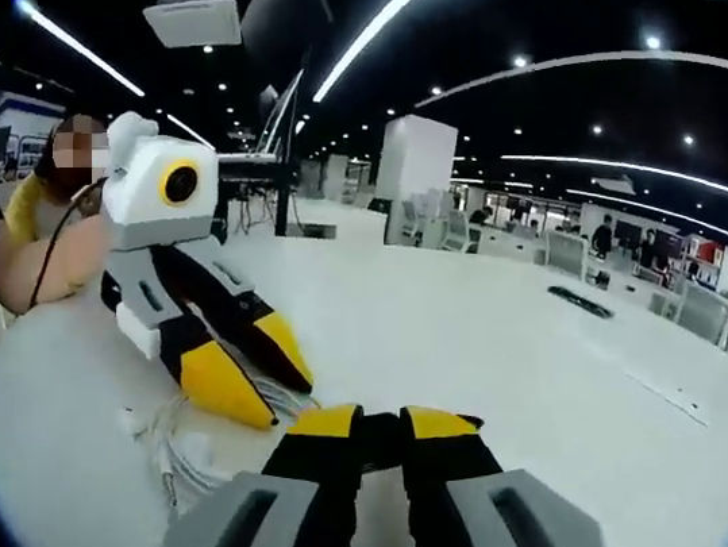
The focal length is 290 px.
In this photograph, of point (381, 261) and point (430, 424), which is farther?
point (381, 261)

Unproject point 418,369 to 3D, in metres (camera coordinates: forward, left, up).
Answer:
(0.194, -0.038, -0.069)

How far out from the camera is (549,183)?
4371 millimetres

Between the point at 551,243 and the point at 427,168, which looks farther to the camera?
the point at 427,168

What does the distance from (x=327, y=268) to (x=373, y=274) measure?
6.9cm

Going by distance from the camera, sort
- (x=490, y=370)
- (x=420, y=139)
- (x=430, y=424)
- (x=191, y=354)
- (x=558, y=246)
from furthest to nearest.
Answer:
(x=420, y=139) > (x=558, y=246) > (x=490, y=370) > (x=191, y=354) > (x=430, y=424)

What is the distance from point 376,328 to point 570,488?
7.87 inches

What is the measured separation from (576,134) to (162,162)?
16.109ft

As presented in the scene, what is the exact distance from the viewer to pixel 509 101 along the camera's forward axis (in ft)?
10.272

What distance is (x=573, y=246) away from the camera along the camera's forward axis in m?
1.807

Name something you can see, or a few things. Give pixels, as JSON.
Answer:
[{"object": "seated person", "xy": [35, 232]}, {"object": "black strap", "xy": [381, 445]}, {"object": "cable", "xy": [177, 458]}]

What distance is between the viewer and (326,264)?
0.446 m

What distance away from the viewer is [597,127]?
259.2cm

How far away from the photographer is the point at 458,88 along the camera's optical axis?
10.354 ft

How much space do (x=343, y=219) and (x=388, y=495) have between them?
2.119 m

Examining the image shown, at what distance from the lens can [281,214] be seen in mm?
848

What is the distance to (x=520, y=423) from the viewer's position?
0.466 ft

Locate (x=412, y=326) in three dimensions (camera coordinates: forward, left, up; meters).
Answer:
(0.266, -0.046, -0.050)
